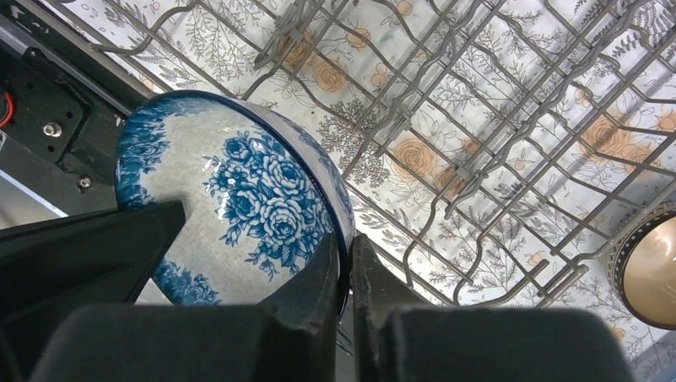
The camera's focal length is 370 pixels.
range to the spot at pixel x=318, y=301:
7.9 centimetres
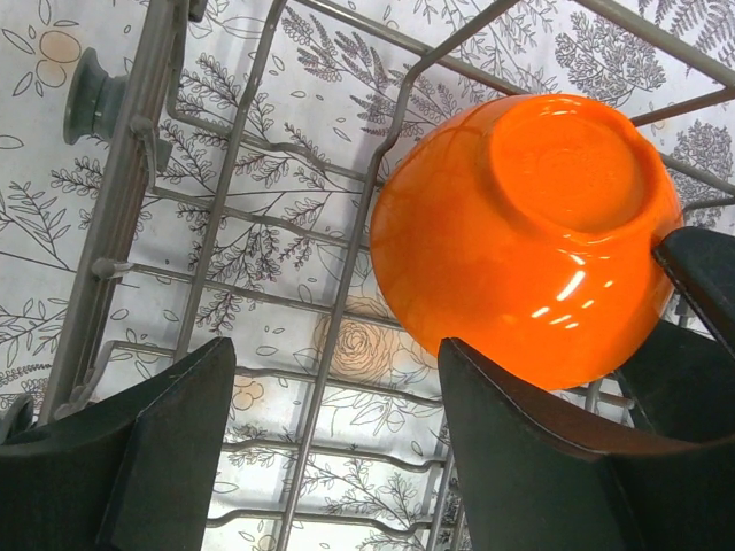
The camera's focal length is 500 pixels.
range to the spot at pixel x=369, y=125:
21.4 centimetres
